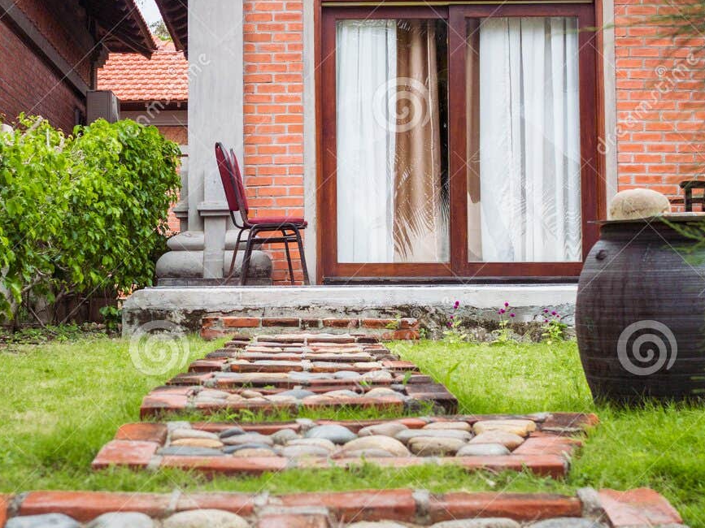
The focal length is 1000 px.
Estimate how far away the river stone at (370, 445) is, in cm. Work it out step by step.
Edge pixels: (340, 448), (409, 452)
Physical span: about 19.6 cm
Apparent span = sqrt((409 - 340)^2 + (452 - 448)^2) = 69 px
Depth = focal length * physical span / apparent span = 1000 * 19.6 / 69 = 284.1 cm
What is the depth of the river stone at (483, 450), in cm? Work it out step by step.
Edge pixels: (456, 452), (509, 451)
Physical span: about 14.5 cm
Apparent span = sqrt((509 - 456)^2 + (452 - 451)^2) = 53 px
Depth = focal length * physical span / apparent span = 1000 * 14.5 / 53 = 273.6 cm
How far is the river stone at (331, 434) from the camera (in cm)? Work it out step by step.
Edge pixels: (311, 428), (354, 438)
Physical span: about 13.4 cm
Apparent span = sqrt((354 - 311)^2 + (438 - 428)^2) = 44 px
Depth = focal length * physical span / apparent span = 1000 * 13.4 / 44 = 304.5 cm
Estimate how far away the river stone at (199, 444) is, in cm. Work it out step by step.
Edge pixels: (169, 442), (223, 444)
Physical span: about 15.3 cm
Apparent span = sqrt((223 - 169)^2 + (444 - 442)^2) = 54 px
Depth = focal length * physical span / apparent span = 1000 * 15.3 / 54 = 283.3 cm
